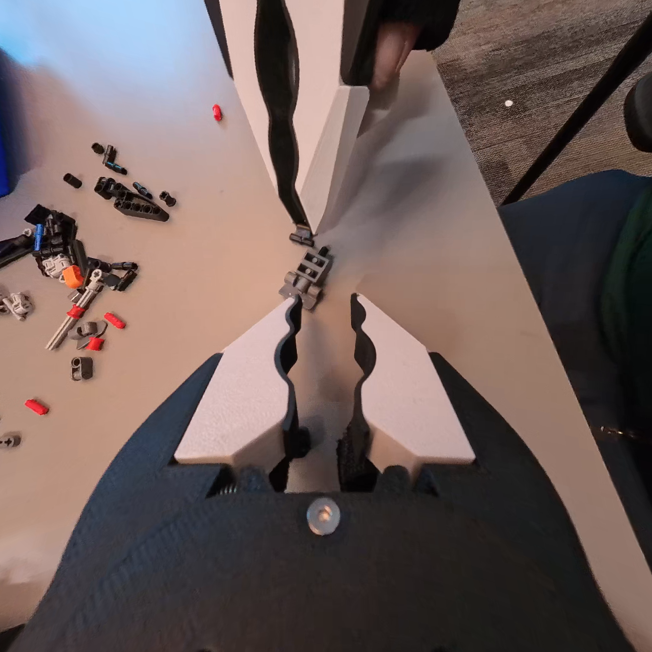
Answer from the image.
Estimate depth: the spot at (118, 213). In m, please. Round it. I'd say 0.20m.
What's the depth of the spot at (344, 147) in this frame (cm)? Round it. 11cm, roughly.
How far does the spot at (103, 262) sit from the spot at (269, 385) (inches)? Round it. The distance is about 7in.
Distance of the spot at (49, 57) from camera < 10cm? no
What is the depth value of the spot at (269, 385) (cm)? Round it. That's 8cm.
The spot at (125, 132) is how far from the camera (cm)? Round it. It's 22cm away.
